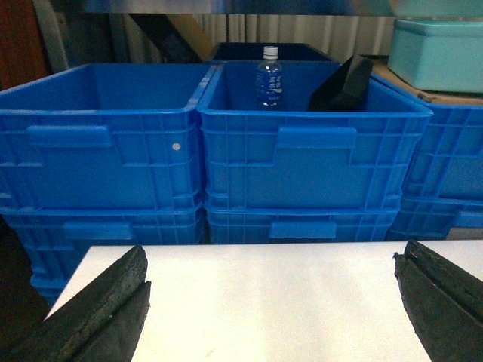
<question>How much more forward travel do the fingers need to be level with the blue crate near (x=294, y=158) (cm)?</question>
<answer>Something like 31.4 centimetres.</answer>
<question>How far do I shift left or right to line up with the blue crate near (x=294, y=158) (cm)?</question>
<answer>5.9 centimetres to the right or so.</answer>
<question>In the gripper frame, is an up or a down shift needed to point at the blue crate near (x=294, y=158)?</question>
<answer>The gripper should go down.</answer>
